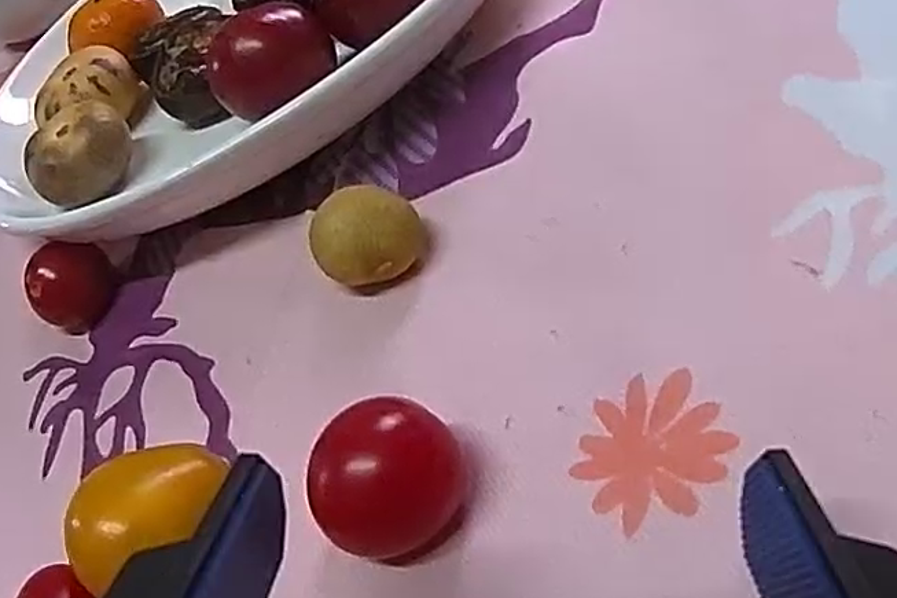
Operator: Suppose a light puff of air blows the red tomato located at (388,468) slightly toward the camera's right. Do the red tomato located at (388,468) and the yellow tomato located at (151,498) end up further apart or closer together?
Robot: Further apart
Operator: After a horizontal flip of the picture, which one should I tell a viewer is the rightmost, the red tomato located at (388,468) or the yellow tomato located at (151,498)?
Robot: The yellow tomato
